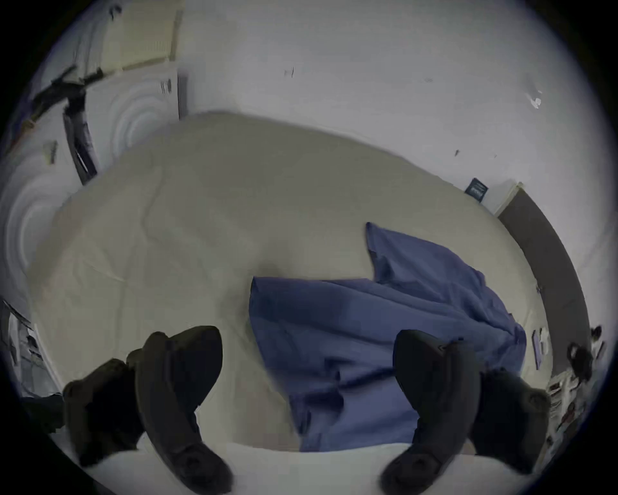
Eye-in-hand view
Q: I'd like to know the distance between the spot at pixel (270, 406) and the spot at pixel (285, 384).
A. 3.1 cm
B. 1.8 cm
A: A.
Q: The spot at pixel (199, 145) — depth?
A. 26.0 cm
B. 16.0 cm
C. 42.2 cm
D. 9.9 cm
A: C.
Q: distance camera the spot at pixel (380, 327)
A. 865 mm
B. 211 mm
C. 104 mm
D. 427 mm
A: B.
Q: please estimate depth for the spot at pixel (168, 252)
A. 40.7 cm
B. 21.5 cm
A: B.
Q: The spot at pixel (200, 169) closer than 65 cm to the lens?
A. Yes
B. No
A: A.
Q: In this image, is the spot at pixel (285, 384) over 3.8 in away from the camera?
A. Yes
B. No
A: A.
